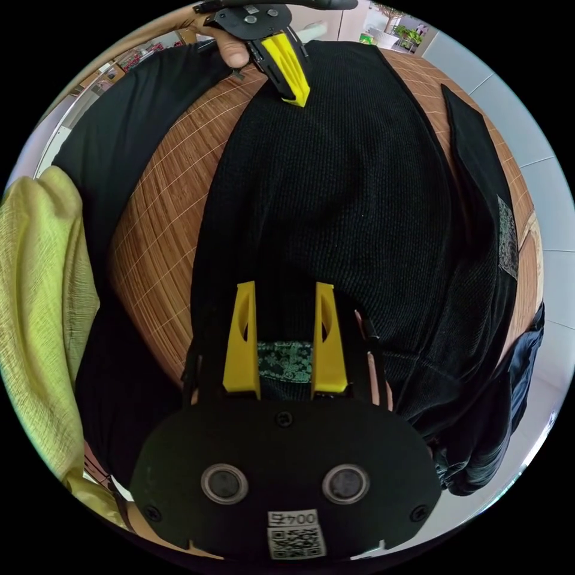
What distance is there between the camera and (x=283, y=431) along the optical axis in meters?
0.04

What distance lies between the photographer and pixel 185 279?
18.2 centimetres

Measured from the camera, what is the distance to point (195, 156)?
154 mm
